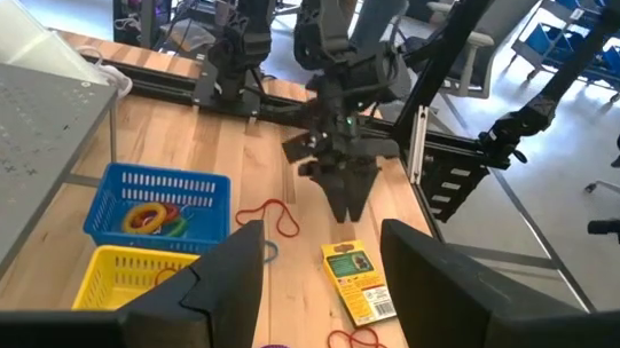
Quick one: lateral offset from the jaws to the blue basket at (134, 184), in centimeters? The off-center distance of the blue basket at (134, 184) from the gripper centerline is 22 centimeters left.
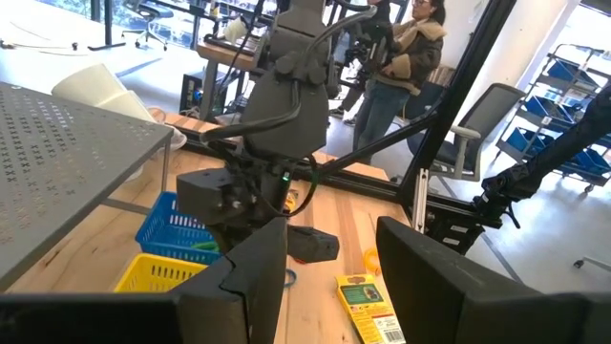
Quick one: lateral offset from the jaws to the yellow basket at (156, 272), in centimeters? The off-center distance of the yellow basket at (156, 272) from the gripper centerline is 19 centimeters left.
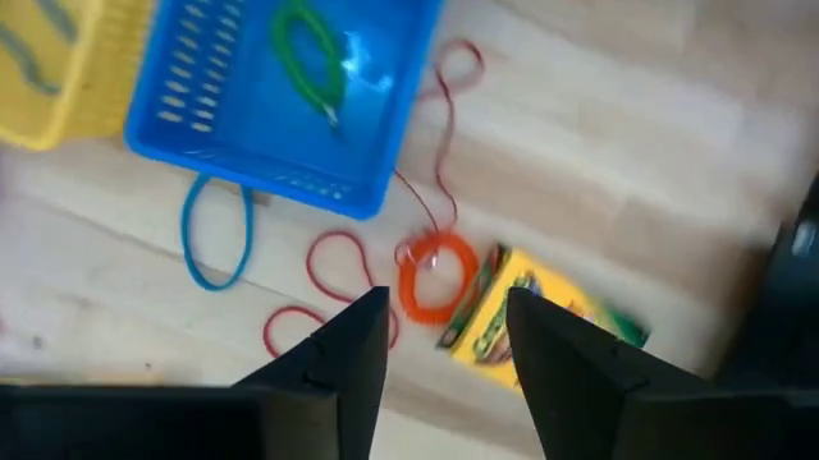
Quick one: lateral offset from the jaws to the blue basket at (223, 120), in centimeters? The off-center distance of the blue basket at (223, 120) from the gripper centerline is 11 centimeters left.
